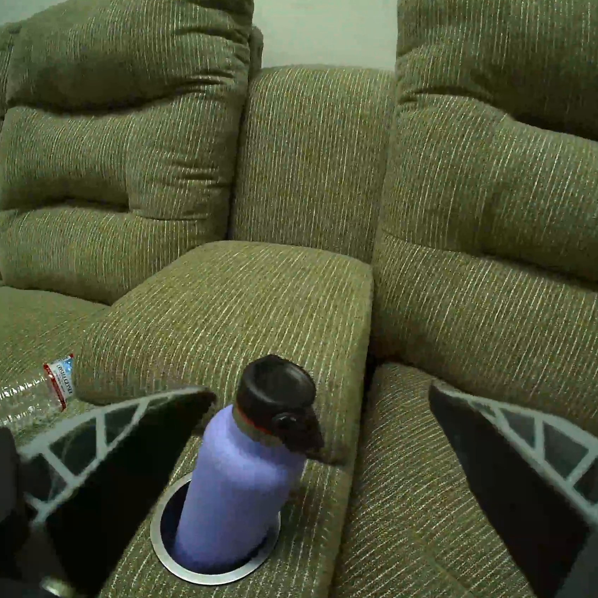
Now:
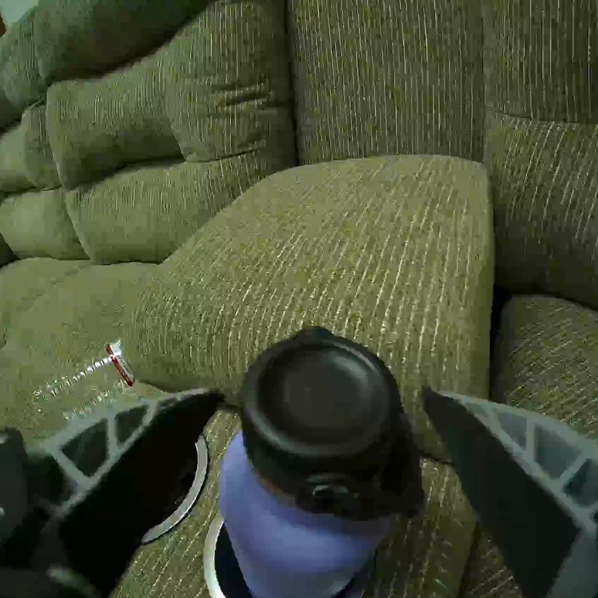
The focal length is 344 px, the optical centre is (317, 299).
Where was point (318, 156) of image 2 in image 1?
[247, 235]
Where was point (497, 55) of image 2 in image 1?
[390, 192]
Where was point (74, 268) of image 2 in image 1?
out of view
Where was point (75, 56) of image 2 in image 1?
[46, 88]
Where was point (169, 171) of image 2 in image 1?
[112, 217]
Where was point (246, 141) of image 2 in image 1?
[191, 211]
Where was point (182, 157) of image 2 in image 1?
[128, 209]
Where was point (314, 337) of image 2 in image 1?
[275, 358]
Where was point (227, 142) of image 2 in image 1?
[175, 207]
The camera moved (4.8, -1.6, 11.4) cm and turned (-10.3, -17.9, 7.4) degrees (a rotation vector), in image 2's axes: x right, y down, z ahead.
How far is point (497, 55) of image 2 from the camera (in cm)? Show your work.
Match in image 1: (390, 192)
Lens distortion: too large to triangulate
Depth ~ 34.8 cm
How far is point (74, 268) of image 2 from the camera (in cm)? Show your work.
Match in image 1: out of view, so can't triangulate
Depth ~ 77.7 cm
